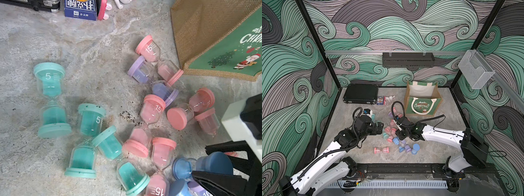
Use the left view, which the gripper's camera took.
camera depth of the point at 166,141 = 27.7 centimetres
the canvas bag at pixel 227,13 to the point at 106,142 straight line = 28.2 centimetres
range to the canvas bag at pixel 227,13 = 27.9 centimetres
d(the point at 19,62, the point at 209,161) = 33.2 centimetres
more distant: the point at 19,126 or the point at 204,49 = the point at 204,49
